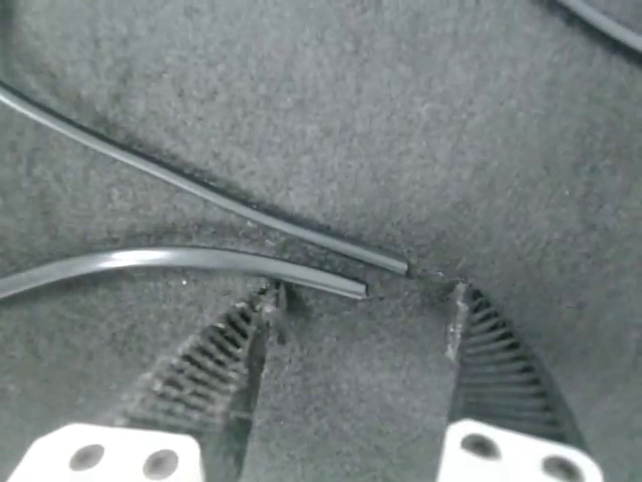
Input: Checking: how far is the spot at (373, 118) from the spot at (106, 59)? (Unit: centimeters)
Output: 6.5 cm
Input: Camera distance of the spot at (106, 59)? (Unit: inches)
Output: 4.3 in
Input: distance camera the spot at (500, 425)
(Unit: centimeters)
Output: 8.1 cm
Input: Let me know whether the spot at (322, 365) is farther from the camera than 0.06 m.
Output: Yes
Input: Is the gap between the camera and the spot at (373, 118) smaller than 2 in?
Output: No
